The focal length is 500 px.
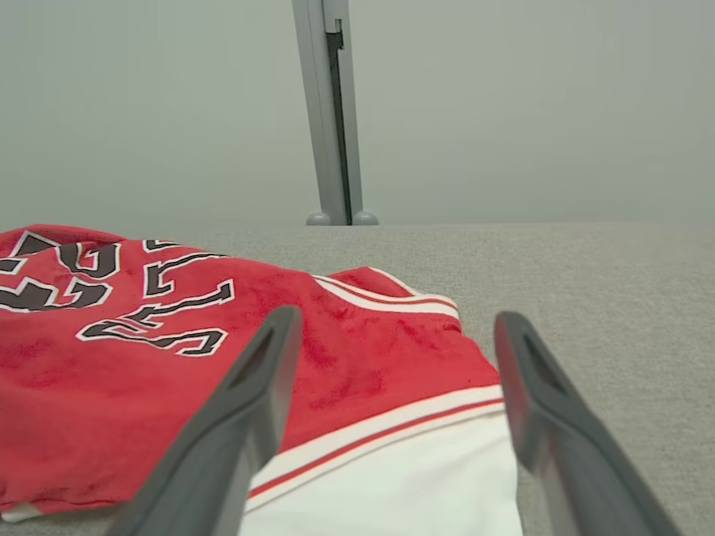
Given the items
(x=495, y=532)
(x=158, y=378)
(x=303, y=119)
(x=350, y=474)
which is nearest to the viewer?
(x=495, y=532)

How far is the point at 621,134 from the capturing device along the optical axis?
0.62 metres

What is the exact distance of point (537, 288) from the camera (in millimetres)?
326

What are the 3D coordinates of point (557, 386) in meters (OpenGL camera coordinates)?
(0.035, -0.021, -0.082)

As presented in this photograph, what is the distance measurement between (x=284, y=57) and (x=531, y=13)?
0.30 metres

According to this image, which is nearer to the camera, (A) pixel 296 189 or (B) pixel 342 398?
(B) pixel 342 398

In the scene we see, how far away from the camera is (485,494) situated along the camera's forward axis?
19.2cm

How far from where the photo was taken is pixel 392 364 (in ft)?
0.84

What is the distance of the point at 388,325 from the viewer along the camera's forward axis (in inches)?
10.72

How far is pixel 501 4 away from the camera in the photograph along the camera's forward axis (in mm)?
574

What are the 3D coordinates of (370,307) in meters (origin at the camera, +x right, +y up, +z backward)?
(0.008, -0.023, -0.281)

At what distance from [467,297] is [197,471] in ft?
0.88

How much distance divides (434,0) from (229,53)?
26.3 cm

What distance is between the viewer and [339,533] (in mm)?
185

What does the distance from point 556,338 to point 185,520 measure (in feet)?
0.84

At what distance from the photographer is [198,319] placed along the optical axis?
275 millimetres

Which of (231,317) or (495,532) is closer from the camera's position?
(495,532)

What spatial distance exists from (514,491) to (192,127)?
655mm

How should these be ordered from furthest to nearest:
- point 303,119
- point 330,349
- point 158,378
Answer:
point 303,119, point 330,349, point 158,378

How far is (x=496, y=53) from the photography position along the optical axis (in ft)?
1.97

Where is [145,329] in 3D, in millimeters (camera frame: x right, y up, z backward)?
(-111, -33, -266)

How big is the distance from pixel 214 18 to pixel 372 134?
0.23 m

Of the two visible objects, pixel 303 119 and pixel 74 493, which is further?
pixel 303 119
